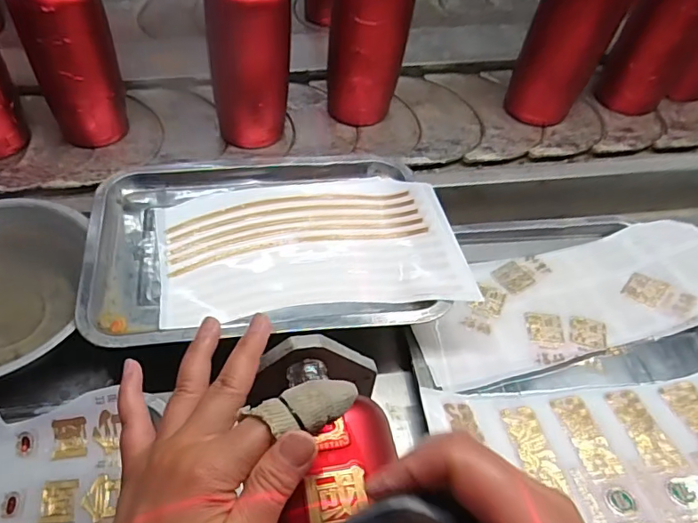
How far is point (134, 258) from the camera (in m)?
0.45
